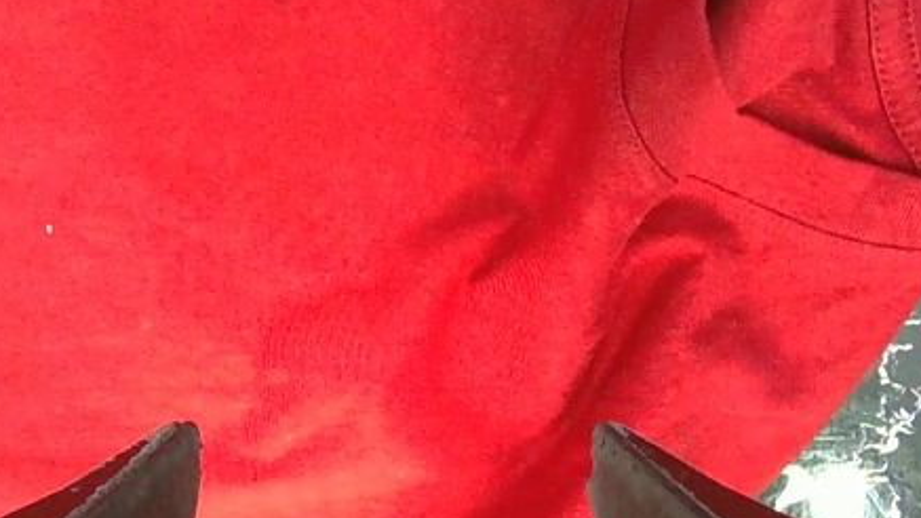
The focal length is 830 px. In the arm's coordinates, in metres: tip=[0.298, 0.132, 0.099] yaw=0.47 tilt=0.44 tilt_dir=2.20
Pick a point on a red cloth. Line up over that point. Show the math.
Red cloth: pixel (399, 156)
Where the gripper would land: (417, 277)
Offset right in the picture ≈ -0.004 m
Offset up in the picture ≈ 0.034 m
Picture right, in the arm's axes = (cos(yaw), sin(yaw)) = (cos(0.47), sin(0.47)) = (0.892, 0.453)
Picture up, in the arm's axes = (-sin(yaw), cos(yaw)) = (-0.453, 0.892)
Move = offset right × picture right + offset up × picture up = -0.004 × (0.892, 0.453) + 0.034 × (-0.453, 0.892) = (-0.019, 0.029) m
Target = tip + move = (0.298, 0.132) + (-0.019, 0.029) = (0.279, 0.161) m
Distance to move = √((-0.019)² + 0.029²) = 0.035 m
Lined up before the move (within 0.02 m)? 0.035 ≥ 0.02, so no
